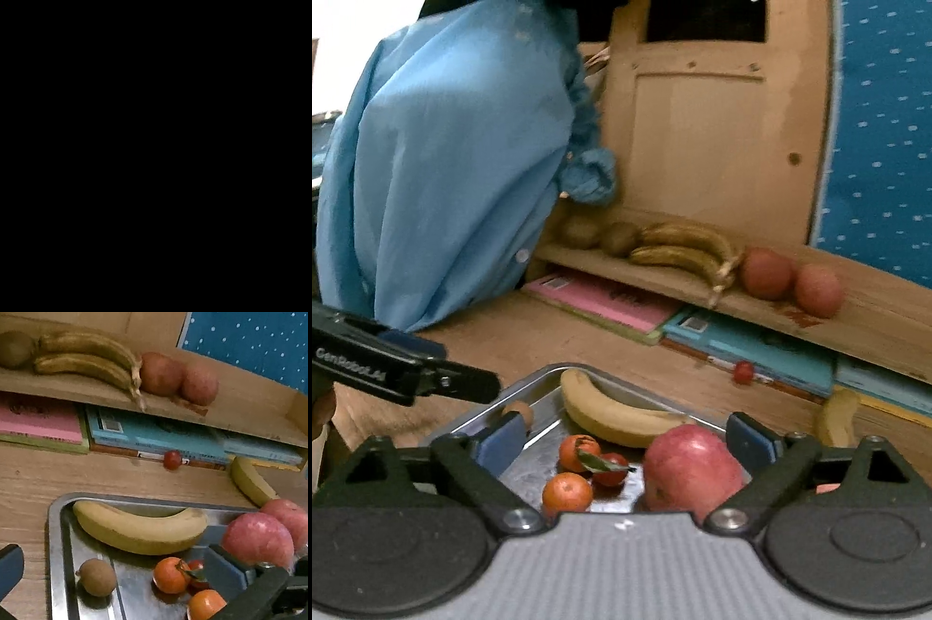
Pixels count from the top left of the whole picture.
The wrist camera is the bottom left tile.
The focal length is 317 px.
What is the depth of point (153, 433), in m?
0.444
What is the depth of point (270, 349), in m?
0.532
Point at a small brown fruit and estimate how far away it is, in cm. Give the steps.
Position in the image: (96, 577)
Edges: (83, 588), (113, 567)
Span in the image = √((113 - 83)² + (588 - 567)²) = 37 px
True span ≈ 2.5 cm
Depth = focal length × true span / span in the image = 317 × 2.5 / 37 = 21.4 cm
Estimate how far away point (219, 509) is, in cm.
33.6
